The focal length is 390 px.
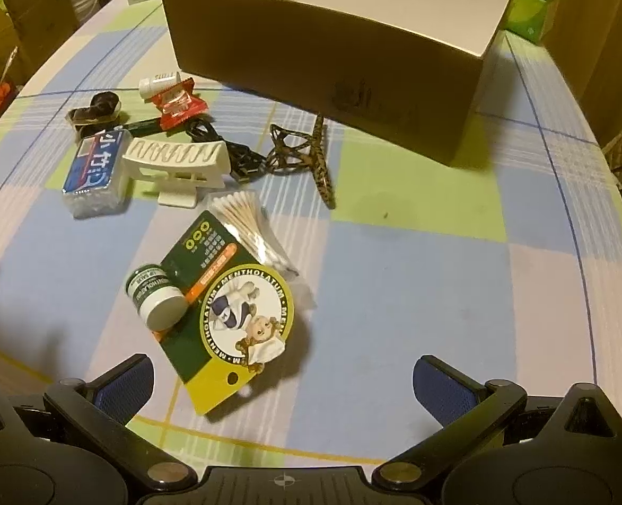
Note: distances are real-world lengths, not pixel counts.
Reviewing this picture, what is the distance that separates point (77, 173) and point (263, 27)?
0.218 meters

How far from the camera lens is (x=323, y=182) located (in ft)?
1.075

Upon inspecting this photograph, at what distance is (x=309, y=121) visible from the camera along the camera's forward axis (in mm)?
384

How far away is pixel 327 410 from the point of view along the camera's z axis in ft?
0.766

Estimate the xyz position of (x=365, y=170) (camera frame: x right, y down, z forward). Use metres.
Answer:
(0.049, -0.072, 0.344)

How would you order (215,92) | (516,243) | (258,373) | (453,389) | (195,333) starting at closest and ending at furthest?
(453,389)
(258,373)
(195,333)
(516,243)
(215,92)

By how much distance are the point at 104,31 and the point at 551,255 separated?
707 millimetres

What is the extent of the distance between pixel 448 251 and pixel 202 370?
0.658 ft

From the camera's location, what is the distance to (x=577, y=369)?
240mm

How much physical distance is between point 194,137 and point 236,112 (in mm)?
64

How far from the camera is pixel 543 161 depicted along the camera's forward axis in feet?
1.175

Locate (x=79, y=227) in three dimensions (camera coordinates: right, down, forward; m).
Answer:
(-0.206, -0.024, 0.312)

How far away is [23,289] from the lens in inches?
10.89

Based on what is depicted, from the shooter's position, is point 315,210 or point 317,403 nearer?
point 317,403

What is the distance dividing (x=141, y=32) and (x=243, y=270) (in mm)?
497

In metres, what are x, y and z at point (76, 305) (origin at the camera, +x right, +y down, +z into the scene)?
(-0.183, 0.041, 0.270)

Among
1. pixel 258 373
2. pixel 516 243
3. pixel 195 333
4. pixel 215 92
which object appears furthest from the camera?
pixel 215 92

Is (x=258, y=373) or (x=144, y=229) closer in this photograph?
(x=258, y=373)

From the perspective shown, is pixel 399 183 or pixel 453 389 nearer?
pixel 453 389

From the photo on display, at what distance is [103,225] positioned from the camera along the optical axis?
31.3 cm

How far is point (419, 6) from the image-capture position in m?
0.449

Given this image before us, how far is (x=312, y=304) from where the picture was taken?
0.273 metres

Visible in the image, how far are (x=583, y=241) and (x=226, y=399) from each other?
1.077ft
